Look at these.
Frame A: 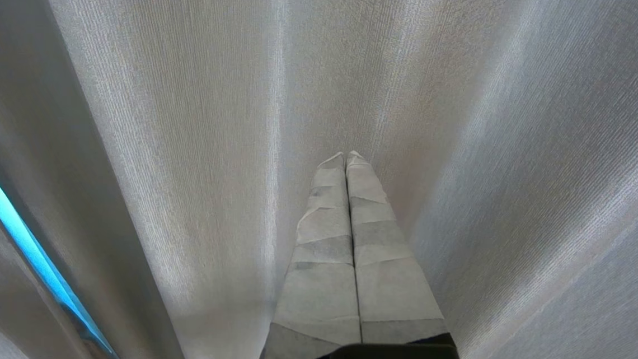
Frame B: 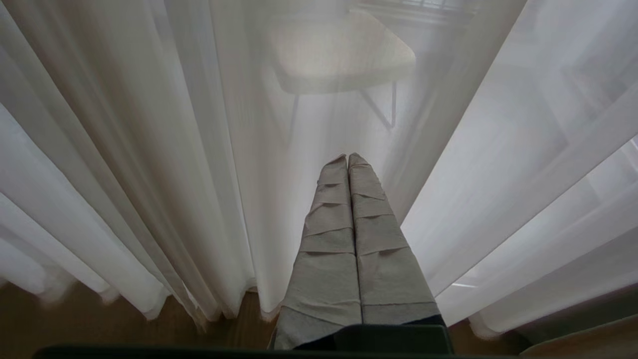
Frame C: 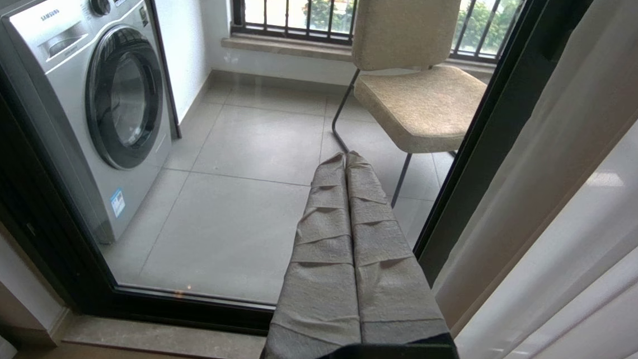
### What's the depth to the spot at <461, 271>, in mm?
Maybe 583 mm.

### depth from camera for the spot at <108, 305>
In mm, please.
Close to 1094 mm.

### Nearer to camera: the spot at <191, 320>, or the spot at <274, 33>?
The spot at <191, 320> is nearer.

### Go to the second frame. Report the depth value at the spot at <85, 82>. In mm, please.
About 308 mm.

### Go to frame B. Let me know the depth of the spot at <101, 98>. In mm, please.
Roughly 325 mm from the viewpoint.

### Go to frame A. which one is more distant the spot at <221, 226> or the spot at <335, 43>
Farther: the spot at <221, 226>

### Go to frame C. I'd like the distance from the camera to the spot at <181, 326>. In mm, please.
About 1101 mm.

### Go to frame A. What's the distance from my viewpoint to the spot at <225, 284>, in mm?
Estimated at 485 mm.

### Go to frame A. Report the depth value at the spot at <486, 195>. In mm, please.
Approximately 359 mm.

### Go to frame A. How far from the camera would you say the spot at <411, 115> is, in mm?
Somewhere near 326 mm.

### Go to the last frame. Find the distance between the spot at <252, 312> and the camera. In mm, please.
1095 mm, roughly.

